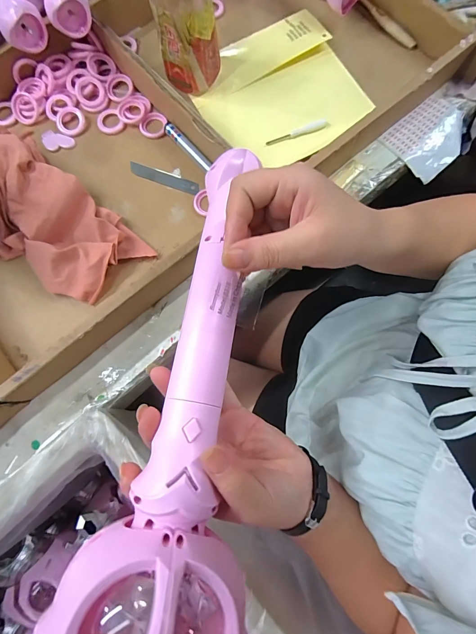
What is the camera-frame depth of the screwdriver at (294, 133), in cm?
43.1
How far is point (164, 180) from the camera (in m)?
0.422
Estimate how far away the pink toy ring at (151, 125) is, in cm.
43.6
